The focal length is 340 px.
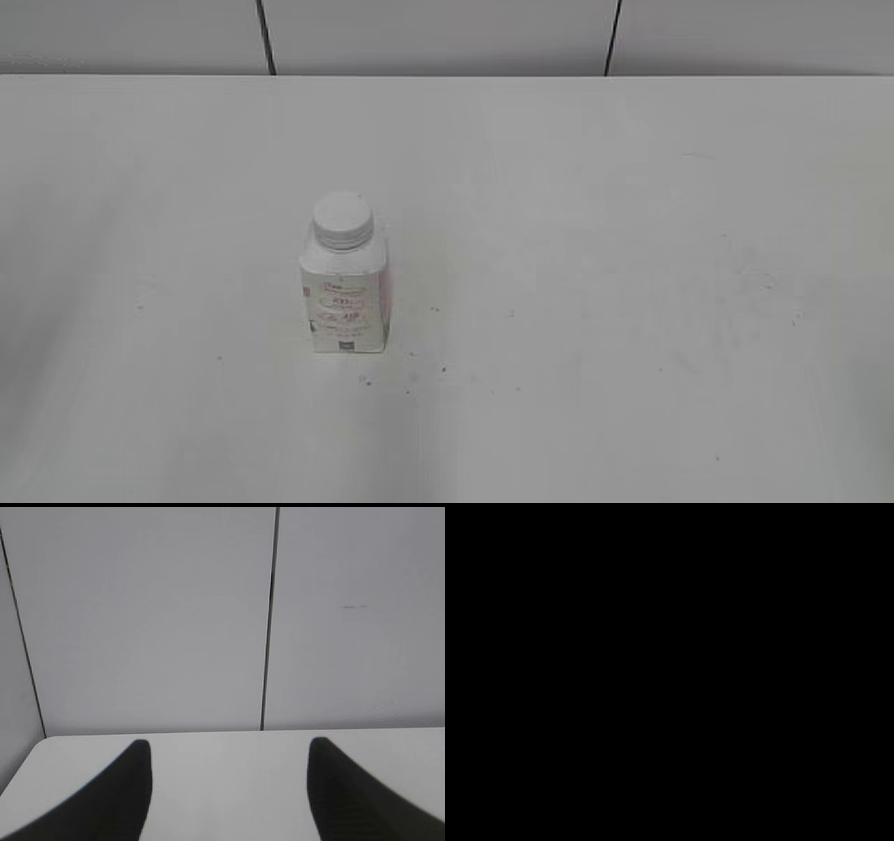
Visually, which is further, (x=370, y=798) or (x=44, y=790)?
(x=44, y=790)

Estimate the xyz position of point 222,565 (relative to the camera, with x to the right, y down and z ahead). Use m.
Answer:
(-0.003, -0.145, 0.502)

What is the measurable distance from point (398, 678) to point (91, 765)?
0.539 metres

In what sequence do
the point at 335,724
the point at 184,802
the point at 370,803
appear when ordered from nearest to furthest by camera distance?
the point at 370,803
the point at 184,802
the point at 335,724

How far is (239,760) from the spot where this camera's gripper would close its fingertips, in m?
0.445

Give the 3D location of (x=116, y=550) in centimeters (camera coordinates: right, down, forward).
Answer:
(-15.1, -16.0, 48.2)

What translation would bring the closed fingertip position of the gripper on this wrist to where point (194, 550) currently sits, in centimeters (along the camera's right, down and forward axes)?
(-4.6, -19.5, 37.0)

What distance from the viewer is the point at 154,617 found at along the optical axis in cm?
52.5

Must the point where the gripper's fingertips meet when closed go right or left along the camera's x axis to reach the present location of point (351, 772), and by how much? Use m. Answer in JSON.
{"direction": "right", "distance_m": 0.032}

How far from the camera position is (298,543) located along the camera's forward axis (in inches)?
19.61

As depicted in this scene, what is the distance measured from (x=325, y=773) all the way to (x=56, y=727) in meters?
0.593

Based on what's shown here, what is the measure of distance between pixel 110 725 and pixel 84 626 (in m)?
0.183

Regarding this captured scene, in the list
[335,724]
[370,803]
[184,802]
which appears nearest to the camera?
[370,803]

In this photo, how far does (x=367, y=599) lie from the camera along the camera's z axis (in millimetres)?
546

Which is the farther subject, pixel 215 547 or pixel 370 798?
pixel 215 547

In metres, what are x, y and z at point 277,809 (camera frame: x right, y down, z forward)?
(0.070, 0.193, 0.455)

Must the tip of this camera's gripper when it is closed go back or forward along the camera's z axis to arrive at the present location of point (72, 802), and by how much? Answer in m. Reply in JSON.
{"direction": "back", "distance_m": 0.040}

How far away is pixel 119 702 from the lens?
1.912ft

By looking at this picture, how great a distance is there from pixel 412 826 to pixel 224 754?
19.95 inches

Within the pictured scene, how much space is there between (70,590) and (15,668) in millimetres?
150

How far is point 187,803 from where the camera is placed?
465 millimetres

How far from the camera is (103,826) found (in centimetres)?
7.7

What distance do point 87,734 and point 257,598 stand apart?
0.377 metres

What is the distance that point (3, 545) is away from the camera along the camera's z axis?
473 millimetres

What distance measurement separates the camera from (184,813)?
0.450 m

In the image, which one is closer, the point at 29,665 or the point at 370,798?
the point at 370,798

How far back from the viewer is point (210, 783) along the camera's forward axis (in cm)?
50.0
